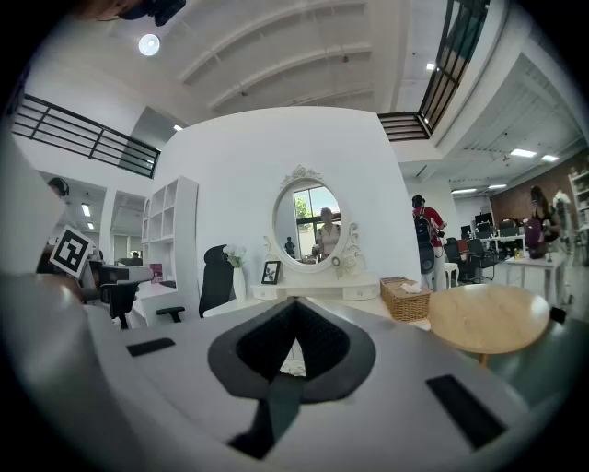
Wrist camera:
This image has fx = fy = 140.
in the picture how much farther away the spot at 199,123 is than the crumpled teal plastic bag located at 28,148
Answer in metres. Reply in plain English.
This photo doesn't show any crumpled teal plastic bag.
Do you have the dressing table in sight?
Yes.
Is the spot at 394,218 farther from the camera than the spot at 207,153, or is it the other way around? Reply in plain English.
Given the spot at 394,218 and the spot at 207,153, the farther one from the lens is the spot at 207,153.
